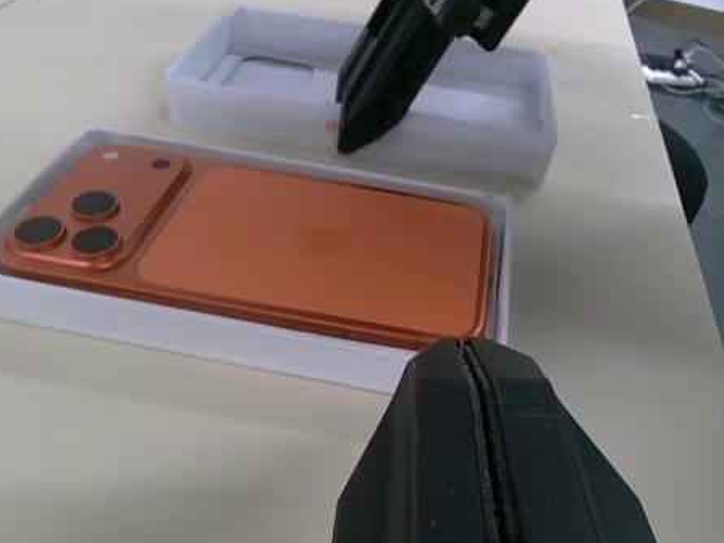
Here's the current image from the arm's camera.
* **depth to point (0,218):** 220 millimeters.
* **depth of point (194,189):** 240 millimeters.
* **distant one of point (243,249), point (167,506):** Point (243,249).
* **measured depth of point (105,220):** 220 millimeters.
